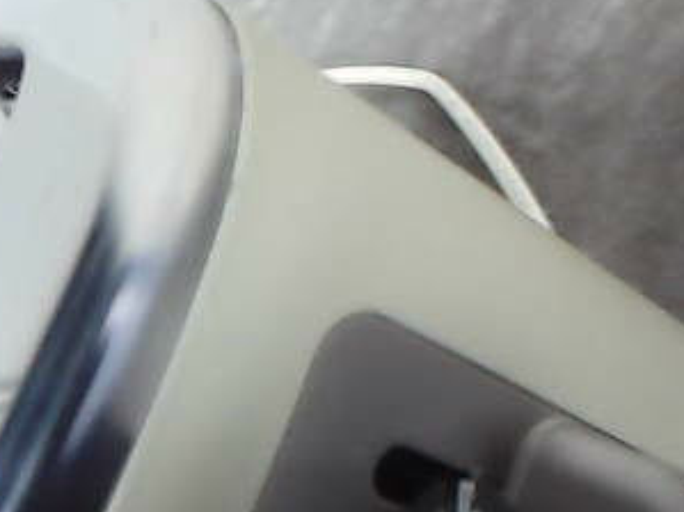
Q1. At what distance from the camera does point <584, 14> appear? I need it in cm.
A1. around 36.0 cm

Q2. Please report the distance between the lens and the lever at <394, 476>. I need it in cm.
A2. around 12.9 cm

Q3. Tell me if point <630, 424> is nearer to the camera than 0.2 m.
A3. yep

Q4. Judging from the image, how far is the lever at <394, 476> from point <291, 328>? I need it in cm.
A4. around 2.5 cm

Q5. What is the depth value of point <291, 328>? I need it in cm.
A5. around 11.9 cm

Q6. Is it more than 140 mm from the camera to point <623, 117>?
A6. yep

